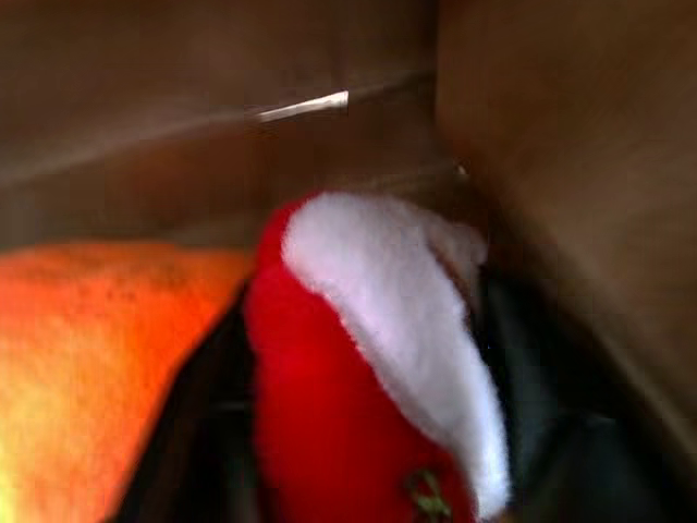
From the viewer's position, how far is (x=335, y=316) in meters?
0.07

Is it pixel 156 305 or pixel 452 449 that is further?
pixel 156 305

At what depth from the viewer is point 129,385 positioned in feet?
0.27

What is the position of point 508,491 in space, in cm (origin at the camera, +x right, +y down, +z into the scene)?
(2.5, 3.6, 6.5)

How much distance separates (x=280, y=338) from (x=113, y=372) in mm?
39

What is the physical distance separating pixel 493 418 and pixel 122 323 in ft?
0.25

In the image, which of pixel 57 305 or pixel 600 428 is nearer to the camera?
pixel 600 428

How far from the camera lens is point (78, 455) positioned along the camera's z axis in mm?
78

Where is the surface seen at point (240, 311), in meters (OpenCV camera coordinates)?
(-0.019, 0.009, 0.079)

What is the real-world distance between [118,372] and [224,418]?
0.03 meters

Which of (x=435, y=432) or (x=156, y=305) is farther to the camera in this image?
(x=156, y=305)

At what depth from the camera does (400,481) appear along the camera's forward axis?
6.4 cm

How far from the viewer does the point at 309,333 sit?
2.75 inches

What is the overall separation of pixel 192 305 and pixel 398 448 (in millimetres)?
54

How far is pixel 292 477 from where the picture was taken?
0.210ft

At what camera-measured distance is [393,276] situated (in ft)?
0.23

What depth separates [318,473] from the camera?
6.4cm

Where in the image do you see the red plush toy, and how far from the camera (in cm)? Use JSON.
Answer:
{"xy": [327, 437], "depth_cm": 6.5}
